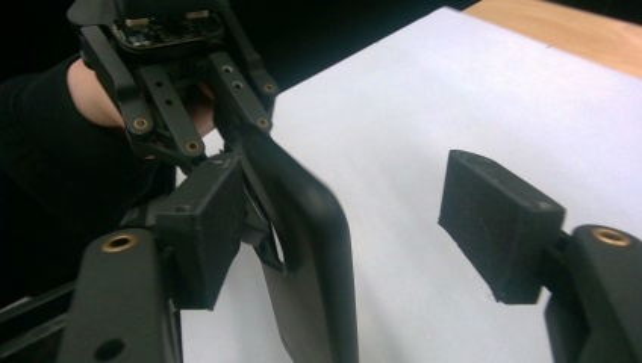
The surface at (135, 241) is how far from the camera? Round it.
Approx. 3 inches

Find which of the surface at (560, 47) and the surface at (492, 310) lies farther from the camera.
The surface at (560, 47)

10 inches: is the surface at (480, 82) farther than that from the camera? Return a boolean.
True

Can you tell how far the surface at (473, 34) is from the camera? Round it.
Approx. 18 inches

